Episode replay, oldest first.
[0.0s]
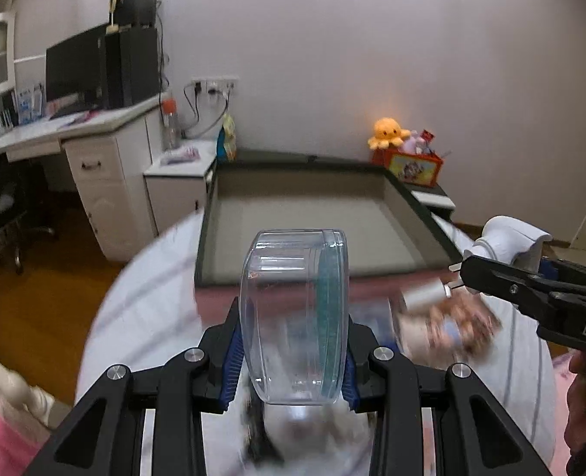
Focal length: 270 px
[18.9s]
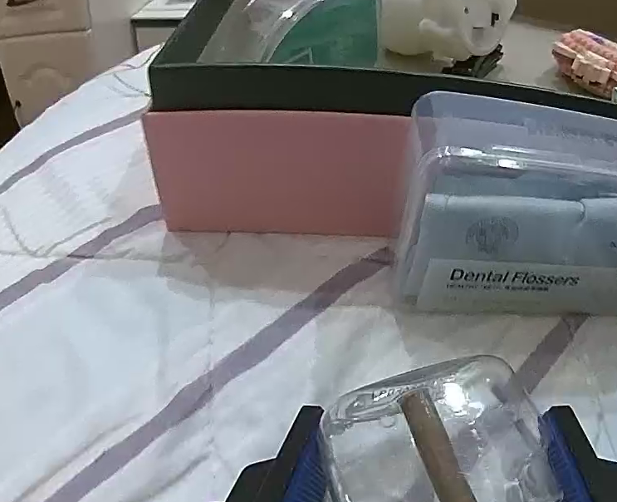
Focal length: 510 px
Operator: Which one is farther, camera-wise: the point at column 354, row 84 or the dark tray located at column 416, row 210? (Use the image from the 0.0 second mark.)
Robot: The point at column 354, row 84.
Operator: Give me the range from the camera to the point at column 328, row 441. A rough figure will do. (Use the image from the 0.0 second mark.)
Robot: 0.16 metres.
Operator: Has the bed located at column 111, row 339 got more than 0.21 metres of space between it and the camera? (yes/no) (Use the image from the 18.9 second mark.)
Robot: No.
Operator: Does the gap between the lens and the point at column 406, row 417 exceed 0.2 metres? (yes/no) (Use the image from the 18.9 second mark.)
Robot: No.
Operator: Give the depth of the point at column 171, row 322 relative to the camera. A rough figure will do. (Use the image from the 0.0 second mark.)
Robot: 0.22 metres.
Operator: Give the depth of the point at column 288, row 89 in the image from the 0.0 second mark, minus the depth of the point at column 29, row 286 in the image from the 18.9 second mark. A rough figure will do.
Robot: 1.00 metres.
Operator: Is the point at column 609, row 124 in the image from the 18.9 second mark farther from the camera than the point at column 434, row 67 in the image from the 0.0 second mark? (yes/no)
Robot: No.
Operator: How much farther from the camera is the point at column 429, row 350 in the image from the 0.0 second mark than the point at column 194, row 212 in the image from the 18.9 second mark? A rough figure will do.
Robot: 0.04 metres.
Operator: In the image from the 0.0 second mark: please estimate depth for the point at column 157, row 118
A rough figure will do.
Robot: 1.05 metres.
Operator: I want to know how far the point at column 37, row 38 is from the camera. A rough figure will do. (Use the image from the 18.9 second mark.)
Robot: 0.90 metres.
